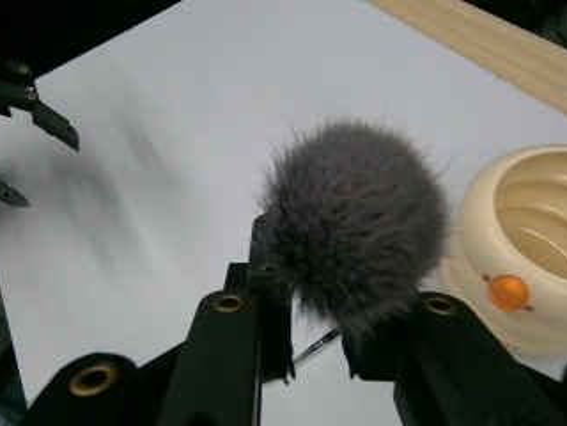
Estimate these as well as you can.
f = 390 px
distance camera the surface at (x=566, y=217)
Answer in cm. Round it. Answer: 25
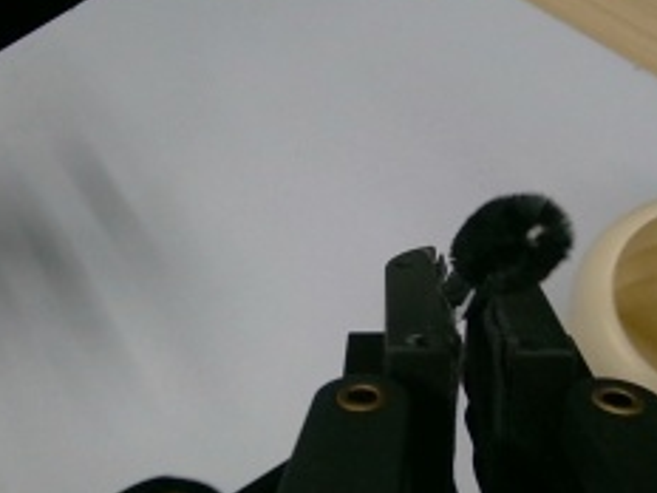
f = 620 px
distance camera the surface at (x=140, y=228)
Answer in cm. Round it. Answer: 42
